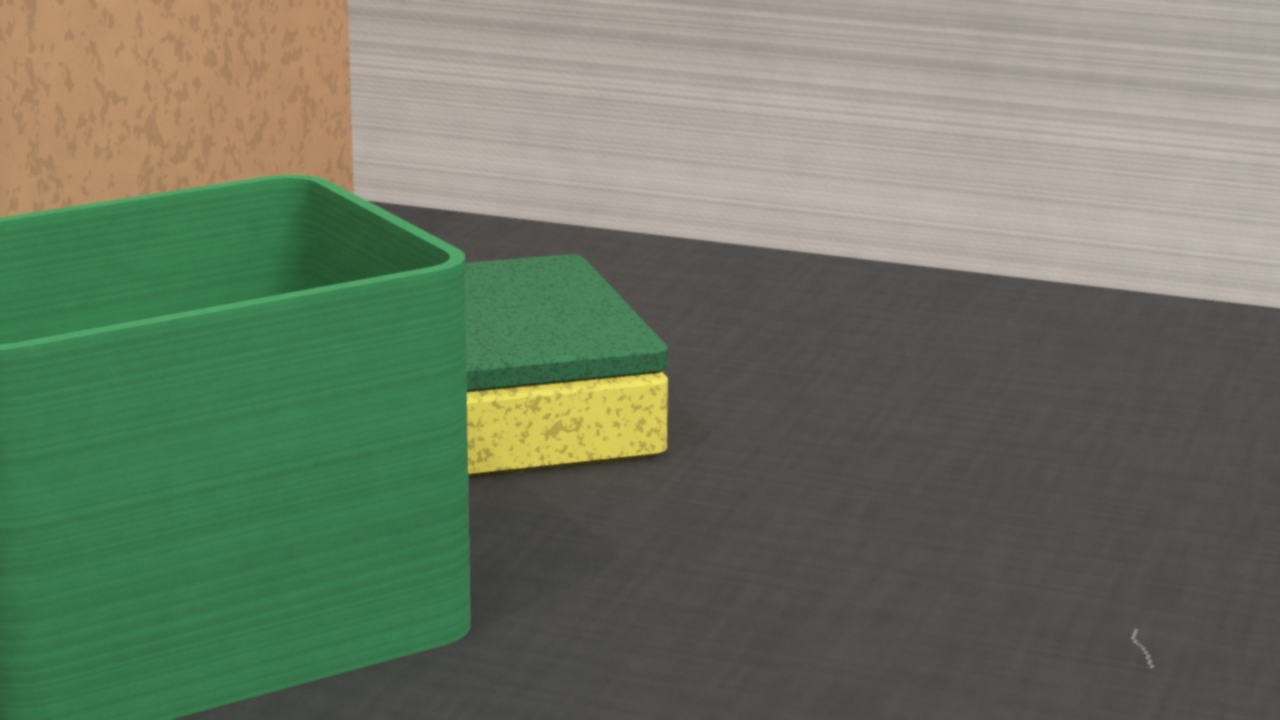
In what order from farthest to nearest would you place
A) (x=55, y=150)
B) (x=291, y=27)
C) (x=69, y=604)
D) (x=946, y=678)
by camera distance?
(x=291, y=27) → (x=55, y=150) → (x=946, y=678) → (x=69, y=604)

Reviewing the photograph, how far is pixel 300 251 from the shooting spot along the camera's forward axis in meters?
0.48

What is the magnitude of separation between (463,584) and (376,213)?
0.07m

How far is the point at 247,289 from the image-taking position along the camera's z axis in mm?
480

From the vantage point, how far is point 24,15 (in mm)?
501

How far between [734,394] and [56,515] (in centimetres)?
20.6

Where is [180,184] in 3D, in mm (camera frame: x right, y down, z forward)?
(-105, -40, 574)

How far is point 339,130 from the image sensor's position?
65.8 cm

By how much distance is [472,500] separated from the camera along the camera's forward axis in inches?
20.06

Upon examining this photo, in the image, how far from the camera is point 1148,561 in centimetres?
48.5

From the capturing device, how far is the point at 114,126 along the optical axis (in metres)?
0.54

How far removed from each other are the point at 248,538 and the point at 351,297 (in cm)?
4.4

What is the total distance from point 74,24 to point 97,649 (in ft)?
0.54

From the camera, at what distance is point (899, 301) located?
0.63 metres

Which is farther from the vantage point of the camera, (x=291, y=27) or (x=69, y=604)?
(x=291, y=27)

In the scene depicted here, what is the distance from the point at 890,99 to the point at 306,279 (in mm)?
354

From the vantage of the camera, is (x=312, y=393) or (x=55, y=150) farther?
(x=55, y=150)

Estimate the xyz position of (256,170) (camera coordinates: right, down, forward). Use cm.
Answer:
(-9.4, -4.6, 61.2)

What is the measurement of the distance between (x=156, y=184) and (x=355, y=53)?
0.31 meters

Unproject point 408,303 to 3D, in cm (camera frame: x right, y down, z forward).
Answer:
(-3.9, -1.0, 42.3)

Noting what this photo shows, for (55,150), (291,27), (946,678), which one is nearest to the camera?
(946,678)

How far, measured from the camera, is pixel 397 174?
2.858 feet
